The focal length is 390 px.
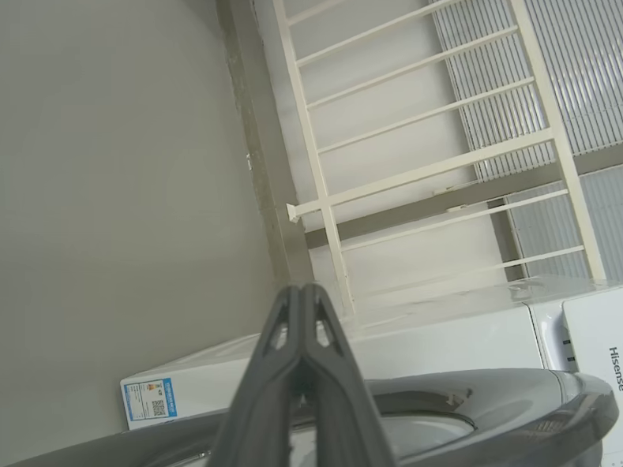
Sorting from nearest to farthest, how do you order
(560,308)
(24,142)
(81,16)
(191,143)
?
(560,308), (24,142), (81,16), (191,143)

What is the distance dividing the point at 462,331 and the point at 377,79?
97.1cm

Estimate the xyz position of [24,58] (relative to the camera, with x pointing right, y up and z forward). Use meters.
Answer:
(-0.519, 0.316, 0.679)

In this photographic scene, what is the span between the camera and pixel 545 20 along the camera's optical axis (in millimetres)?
1156

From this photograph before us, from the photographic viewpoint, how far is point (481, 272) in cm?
115.6

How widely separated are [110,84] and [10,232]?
0.444 m

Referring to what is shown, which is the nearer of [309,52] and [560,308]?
[560,308]

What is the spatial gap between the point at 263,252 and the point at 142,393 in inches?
28.08

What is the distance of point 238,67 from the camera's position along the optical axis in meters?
1.388

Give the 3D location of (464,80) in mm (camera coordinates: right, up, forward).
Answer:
(462, 460, 1155)

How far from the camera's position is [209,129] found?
1.214m

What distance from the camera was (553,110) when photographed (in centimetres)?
101.8

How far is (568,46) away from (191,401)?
1.379 metres

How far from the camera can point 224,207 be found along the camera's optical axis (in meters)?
1.172

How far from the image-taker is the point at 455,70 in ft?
3.814

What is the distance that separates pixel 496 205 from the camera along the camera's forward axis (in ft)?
3.754

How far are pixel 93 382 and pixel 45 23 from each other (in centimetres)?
69.2

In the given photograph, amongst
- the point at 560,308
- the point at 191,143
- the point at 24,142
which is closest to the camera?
the point at 560,308

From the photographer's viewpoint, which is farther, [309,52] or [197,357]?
[309,52]

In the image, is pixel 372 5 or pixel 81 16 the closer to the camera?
pixel 81 16

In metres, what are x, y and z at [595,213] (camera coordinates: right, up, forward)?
(0.842, 0.059, 1.129)

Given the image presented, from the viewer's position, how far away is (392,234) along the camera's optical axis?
124.6 centimetres

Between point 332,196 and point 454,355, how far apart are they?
85.3 cm
